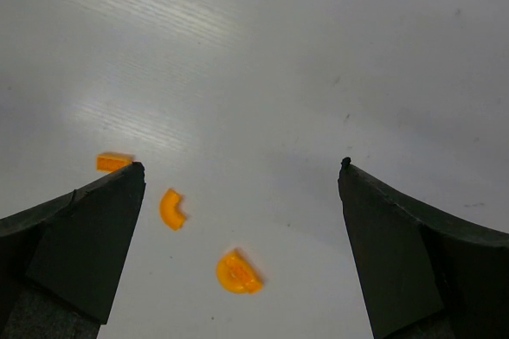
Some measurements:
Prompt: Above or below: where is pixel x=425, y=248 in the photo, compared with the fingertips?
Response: below

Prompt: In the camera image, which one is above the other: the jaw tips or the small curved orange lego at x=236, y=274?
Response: the jaw tips

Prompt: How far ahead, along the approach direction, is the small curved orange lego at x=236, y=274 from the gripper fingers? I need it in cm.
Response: 2.8

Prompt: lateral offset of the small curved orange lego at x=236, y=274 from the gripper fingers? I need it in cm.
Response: left: 1.1

